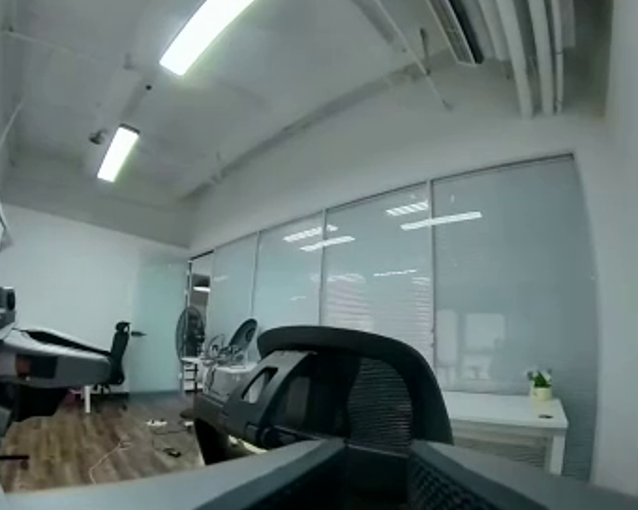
Looking through the camera, the spot at pixel column 458, row 240 is about one hundred eighty centimetres away.
From where the picture was taken, the spot at pixel column 488, row 147 is about one hundred eighty centimetres away.
From the viewpoint of this photo, the spot at pixel column 629, row 415 is seventy-nine centimetres away.
